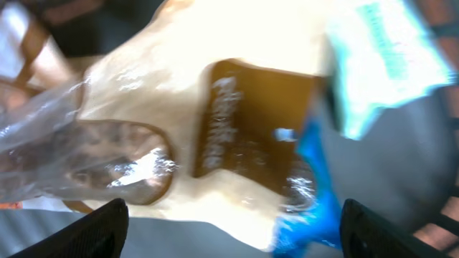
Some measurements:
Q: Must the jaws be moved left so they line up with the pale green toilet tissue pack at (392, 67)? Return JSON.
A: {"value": false}
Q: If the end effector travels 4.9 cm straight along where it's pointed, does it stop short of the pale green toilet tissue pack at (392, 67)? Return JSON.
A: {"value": true}
